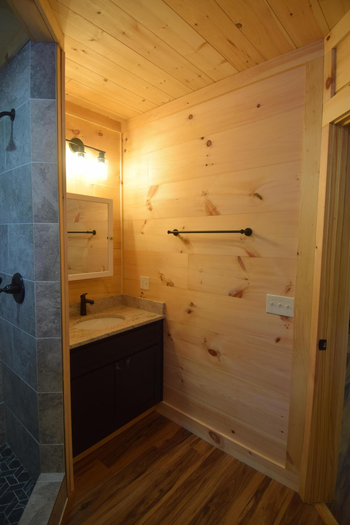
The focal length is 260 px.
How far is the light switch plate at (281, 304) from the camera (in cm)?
156.3
